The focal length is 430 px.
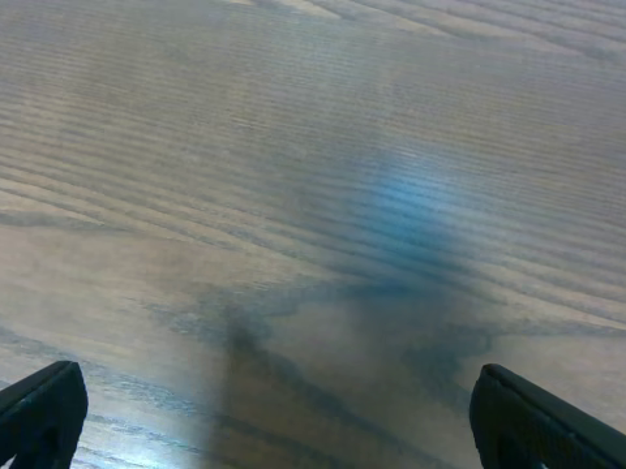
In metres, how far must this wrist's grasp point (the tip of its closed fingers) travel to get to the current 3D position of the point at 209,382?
0.098

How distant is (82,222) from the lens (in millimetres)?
207

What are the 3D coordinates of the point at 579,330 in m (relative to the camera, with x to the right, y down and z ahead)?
(0.123, 0.045, 0.207)

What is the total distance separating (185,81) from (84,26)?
87 millimetres

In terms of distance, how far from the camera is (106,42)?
0.857 ft

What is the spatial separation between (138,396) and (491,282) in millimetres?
172

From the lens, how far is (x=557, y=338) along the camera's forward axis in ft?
0.671

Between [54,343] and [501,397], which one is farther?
[54,343]

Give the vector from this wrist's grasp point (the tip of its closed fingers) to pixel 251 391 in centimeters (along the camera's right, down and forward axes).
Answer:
(-1.7, 3.4, 8.7)

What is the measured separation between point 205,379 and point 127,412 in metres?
0.035

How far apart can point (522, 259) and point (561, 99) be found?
116 millimetres

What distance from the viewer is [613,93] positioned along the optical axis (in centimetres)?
27.5

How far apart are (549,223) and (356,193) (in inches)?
3.97

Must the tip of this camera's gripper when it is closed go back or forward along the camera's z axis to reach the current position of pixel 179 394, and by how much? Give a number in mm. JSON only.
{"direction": "forward", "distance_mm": 83}

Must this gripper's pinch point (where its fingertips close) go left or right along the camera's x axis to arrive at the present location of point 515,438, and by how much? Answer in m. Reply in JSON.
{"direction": "right", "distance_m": 0.047}

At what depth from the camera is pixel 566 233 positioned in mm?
229

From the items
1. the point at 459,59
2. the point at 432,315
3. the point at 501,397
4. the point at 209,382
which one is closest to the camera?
the point at 501,397

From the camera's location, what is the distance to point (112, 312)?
19.0 centimetres

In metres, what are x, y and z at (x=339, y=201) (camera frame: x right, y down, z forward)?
(0.013, -0.017, 0.225)

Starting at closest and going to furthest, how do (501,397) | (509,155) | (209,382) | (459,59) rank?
(501,397) → (209,382) → (509,155) → (459,59)

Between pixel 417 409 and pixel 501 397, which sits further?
pixel 417 409

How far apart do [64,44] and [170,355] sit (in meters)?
0.214

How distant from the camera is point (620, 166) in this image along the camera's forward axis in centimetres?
25.1

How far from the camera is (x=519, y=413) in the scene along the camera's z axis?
8.0 centimetres

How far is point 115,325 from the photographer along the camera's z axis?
0.615 ft

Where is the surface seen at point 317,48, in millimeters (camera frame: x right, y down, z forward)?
(2, -119, 272)

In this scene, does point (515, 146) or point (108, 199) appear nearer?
point (108, 199)
